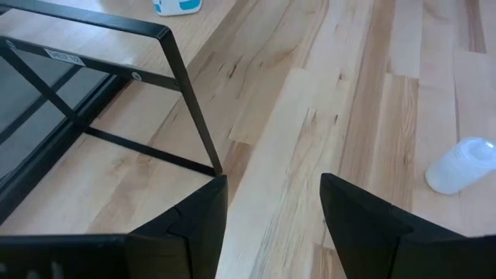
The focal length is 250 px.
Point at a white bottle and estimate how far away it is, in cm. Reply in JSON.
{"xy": [467, 163], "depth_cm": 21.6}
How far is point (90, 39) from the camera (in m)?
0.19
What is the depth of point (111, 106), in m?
0.36
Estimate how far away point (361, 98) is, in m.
0.34
